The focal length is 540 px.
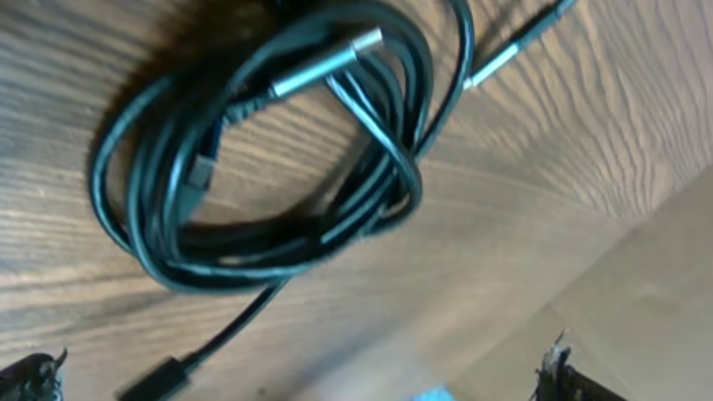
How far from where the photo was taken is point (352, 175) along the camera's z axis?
20.9 centimetres

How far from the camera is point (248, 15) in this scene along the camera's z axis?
0.428 feet

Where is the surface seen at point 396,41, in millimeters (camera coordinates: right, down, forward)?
(11, -46, 157)

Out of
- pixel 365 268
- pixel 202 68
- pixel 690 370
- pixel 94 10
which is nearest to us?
pixel 94 10

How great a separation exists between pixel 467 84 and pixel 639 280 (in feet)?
2.167

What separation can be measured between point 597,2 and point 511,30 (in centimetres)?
5.1

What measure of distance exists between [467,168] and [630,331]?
0.604 metres

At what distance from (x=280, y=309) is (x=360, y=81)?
155 mm

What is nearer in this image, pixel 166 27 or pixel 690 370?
pixel 166 27

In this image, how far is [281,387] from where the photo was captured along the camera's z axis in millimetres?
371

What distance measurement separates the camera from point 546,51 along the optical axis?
23.7 cm

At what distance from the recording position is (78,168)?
13.3 cm

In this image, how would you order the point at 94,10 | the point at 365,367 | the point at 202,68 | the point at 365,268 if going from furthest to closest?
the point at 365,367 > the point at 365,268 > the point at 202,68 > the point at 94,10

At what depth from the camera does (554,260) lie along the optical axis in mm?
598

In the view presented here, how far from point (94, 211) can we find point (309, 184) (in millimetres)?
81

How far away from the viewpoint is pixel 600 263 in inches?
30.86

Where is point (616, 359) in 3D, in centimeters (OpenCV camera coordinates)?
(35.4, 21.7, 76.4)

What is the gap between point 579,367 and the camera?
2.578 feet

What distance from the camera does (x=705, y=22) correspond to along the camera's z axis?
0.326 m

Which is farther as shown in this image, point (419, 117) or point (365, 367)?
point (365, 367)

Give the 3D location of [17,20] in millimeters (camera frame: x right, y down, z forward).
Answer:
(-66, -35, 98)

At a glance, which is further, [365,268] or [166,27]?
[365,268]
